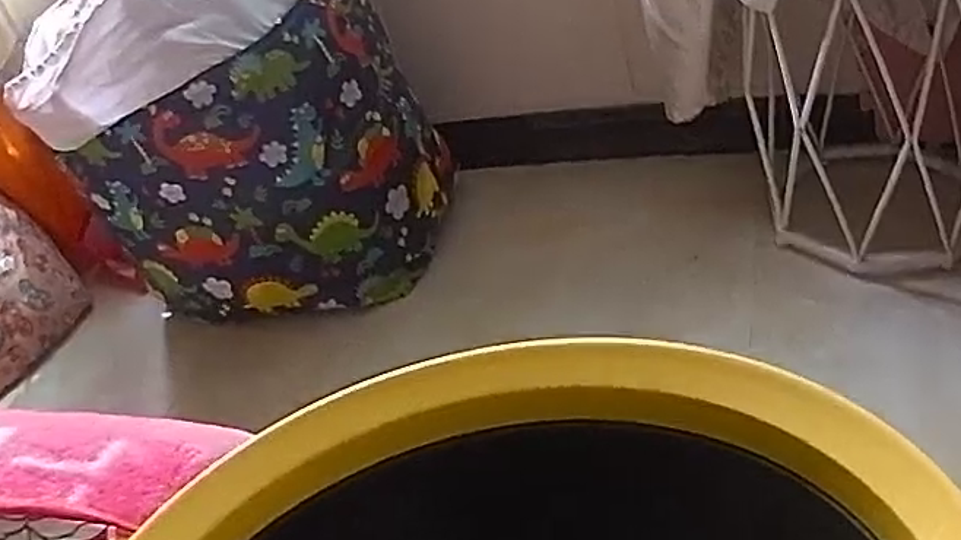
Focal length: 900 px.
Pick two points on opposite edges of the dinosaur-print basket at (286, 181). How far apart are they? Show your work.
Actual size ≈ 50.3 cm
Opposite edges: (155, 291), (402, 78)
Apparent size = sqrt((402 - 155)^2 + (291 - 78)^2) = 326 px
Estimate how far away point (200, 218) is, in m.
1.236
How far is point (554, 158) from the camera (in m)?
1.472
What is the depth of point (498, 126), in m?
1.470
